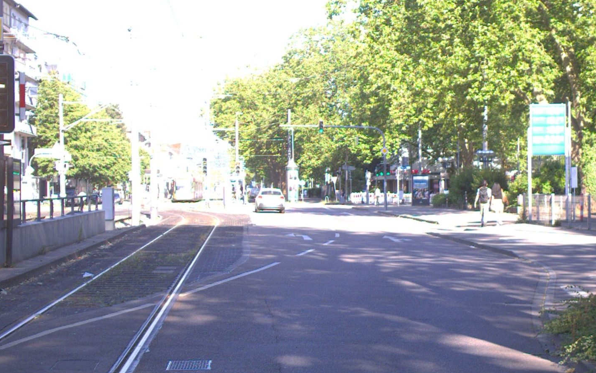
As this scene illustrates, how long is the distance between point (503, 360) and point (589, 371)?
130cm

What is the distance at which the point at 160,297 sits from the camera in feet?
65.9

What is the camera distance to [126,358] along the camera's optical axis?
518 inches

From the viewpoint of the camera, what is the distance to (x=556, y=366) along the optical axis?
501 inches

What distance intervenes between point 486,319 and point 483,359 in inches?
176

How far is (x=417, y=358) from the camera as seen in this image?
1322cm

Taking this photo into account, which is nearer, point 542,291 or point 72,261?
point 542,291

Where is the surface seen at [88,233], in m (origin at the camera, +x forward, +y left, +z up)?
(34.85, 5.07, -1.13)

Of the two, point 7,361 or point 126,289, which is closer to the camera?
point 7,361

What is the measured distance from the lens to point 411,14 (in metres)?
68.5

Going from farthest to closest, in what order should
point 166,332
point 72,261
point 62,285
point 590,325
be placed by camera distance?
point 72,261 > point 62,285 > point 166,332 > point 590,325

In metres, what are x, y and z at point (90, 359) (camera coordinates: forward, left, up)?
(12.94, 1.86, -1.54)

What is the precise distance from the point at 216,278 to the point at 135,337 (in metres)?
9.31

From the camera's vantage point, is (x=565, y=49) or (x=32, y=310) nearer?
(x=32, y=310)

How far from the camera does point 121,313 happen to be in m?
17.8

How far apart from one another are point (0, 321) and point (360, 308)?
4807 mm

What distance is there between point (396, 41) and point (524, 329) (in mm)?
53603

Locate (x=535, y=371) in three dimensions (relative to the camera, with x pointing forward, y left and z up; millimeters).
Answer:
(12434, -2066, -1589)

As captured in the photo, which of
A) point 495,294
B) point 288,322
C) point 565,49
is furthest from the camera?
point 565,49

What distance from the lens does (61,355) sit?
522 inches

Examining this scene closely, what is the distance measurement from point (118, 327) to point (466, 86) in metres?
53.5

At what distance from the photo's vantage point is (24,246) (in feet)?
80.8

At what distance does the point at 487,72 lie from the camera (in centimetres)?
6951
